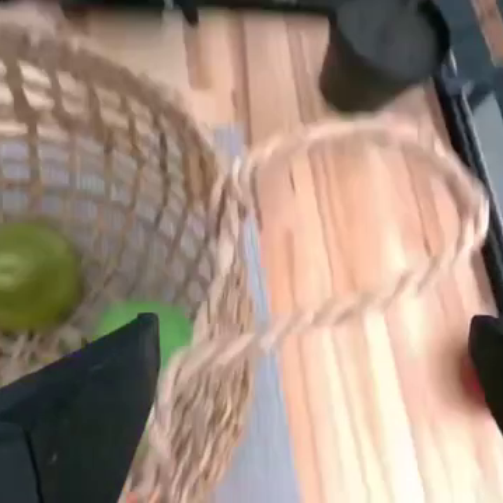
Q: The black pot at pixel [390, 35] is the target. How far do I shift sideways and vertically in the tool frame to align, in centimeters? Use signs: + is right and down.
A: [9.5, -10.1]
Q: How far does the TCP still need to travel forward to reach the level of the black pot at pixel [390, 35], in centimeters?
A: 39.2
